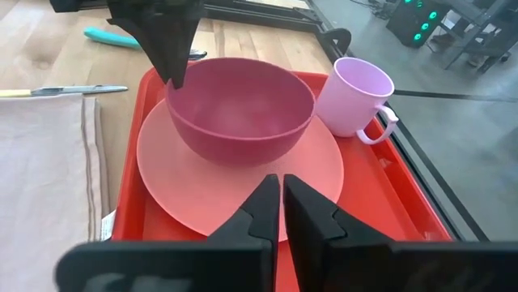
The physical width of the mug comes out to 104 mm.
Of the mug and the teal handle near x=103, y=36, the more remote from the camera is the teal handle.
